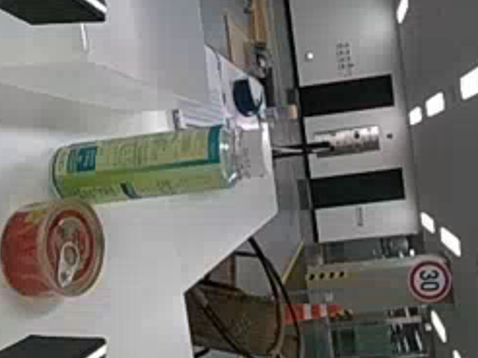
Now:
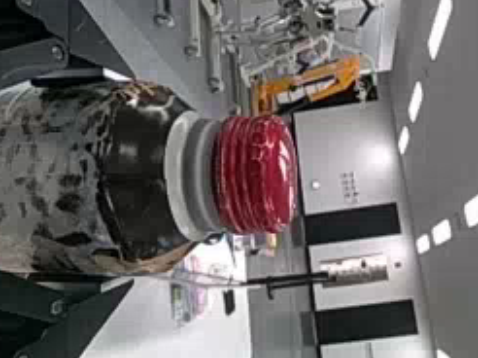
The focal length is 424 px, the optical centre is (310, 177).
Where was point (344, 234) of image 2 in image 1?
[339, 106]
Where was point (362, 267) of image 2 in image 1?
[355, 138]
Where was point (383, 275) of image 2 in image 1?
[375, 145]
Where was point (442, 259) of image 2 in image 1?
[433, 130]
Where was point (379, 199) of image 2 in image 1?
[375, 71]
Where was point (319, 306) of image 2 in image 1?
[314, 174]
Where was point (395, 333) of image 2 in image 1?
[384, 198]
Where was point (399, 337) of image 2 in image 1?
[387, 201]
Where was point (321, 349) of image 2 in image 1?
[315, 212]
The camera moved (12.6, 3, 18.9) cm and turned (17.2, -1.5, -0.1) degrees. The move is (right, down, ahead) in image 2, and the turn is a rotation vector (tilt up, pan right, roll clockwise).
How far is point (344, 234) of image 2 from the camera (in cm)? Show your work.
Match in image 1: (339, 106)
Lens distortion: small
Without the rotation = (339, 106) rotated by (-17.2, 1.5, 0.1) degrees = (350, 234)
Disparity in x = 350 - 344 = 6 px, too small to triangulate
Depth ≈ 779.8 cm
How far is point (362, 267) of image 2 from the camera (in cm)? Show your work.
Match in image 1: (355, 138)
Lens distortion: small
Without the rotation = (355, 138) rotated by (-17.2, 1.5, 0.1) degrees = (367, 267)
Disparity in x = 367 - 362 = 5 px, too small to triangulate
Depth ≈ 765.1 cm
